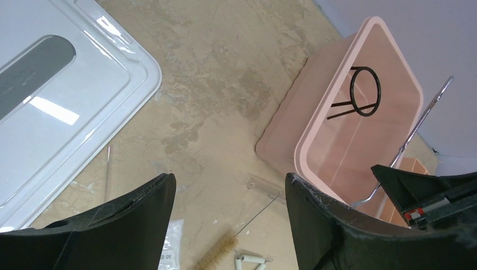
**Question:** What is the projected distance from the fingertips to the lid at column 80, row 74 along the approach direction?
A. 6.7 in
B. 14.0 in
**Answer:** A. 6.7 in

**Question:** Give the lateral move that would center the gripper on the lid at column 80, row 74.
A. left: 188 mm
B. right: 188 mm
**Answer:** A. left: 188 mm

